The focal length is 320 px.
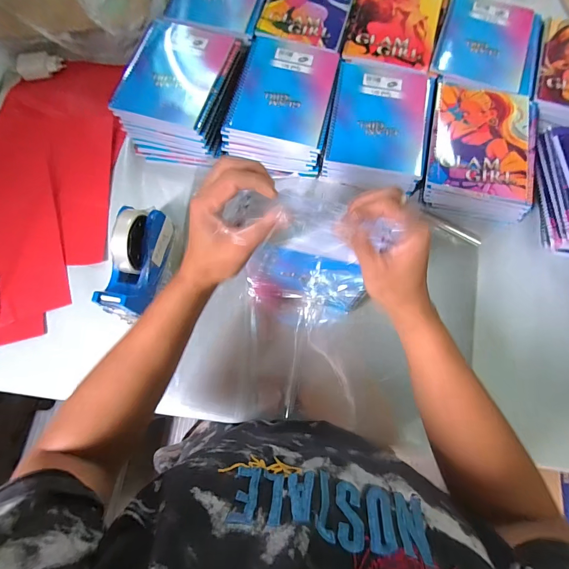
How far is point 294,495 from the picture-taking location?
21.6cm

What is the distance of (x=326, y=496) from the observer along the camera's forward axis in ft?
0.728

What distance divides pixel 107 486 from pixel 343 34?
2.383 feet

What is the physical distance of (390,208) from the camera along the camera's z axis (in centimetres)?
25.9

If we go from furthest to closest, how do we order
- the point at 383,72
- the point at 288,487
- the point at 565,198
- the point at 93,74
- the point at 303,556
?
the point at 93,74, the point at 383,72, the point at 565,198, the point at 288,487, the point at 303,556

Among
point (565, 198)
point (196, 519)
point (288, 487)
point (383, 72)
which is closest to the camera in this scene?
point (196, 519)

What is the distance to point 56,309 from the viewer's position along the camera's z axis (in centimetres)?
50.1

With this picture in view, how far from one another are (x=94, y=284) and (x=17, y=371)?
16.2 centimetres

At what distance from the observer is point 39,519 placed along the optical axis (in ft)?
0.664

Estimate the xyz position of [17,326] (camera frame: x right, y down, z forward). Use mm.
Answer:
(-405, 64, 492)

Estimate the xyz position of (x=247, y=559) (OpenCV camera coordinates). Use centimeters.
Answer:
(-2.0, 14.7, 17.3)

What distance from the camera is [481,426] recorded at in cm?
27.1

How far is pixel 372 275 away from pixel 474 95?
0.459 meters

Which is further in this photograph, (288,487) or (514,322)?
(514,322)

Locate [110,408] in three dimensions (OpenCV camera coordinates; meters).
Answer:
(-0.150, 0.107, 0.280)

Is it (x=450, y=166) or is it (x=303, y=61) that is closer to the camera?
(x=450, y=166)

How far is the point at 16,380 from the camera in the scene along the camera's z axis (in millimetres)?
475

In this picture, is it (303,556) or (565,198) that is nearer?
(303,556)

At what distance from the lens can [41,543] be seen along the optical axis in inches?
7.40

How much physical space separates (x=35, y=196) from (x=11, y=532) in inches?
20.61

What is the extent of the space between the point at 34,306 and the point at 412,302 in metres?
0.539

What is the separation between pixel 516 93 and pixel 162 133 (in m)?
0.589

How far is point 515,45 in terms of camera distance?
56.4 centimetres
